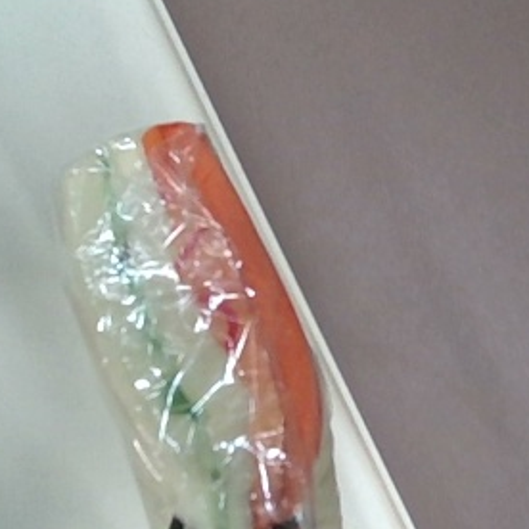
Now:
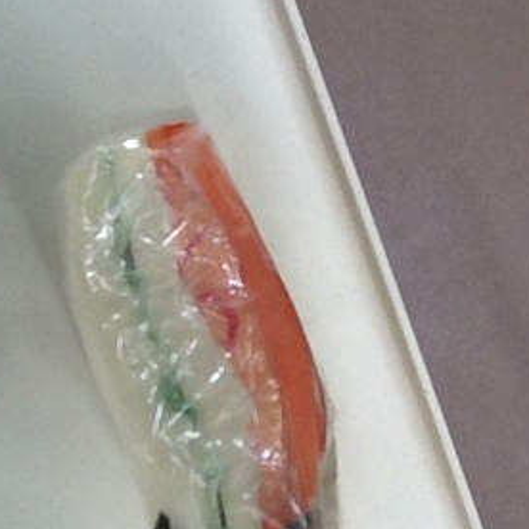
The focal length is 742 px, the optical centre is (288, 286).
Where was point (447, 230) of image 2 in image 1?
[326, 221]
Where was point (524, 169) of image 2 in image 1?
[379, 171]
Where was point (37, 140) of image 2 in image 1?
[26, 183]
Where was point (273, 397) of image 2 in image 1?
moved
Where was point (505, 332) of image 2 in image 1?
[379, 294]
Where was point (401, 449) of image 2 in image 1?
hidden
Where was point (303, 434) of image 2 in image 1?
moved
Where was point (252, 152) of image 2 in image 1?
hidden
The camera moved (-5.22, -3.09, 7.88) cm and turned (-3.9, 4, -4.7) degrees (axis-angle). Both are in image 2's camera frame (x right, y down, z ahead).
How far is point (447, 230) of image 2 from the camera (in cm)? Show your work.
Match in image 1: (326, 221)
Lens distortion: small
With the camera's turn undone = (326, 221) rotated by (3.9, -4, 4.7) degrees = (282, 171)
Parallax in x = 282 − 447 = -165 px
Pixels from centre = 282 − 288 = -6 px
Depth = (focal length × move right − pixels from centre × move ahead) ÷ parallax = (742 × (-5.22) − (-6) × 7.88) ÷ (-165) = (-3873.24 − (-47.28)) ÷ (-165) = -3825.96 ÷ (-165) = 23.2 cm
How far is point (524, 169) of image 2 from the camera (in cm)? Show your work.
Match in image 1: (379, 171)
Lens distortion: small
With the camera's turn undone = (379, 171) rotated by (3.9, -4, 4.7) degrees = (339, 125)
Parallax in x = 339 − 524 = -185 px
Pixels from centre = 339 − 288 = 51 px
Depth = (focal length × move right − pixels from centre × move ahead) ÷ parallax = (742 × (-5.22) − 51 × 7.88) ÷ (-185) = (-3873.24 − 401.88) ÷ (-185) = -4275.12 ÷ (-185) = 23.1 cm
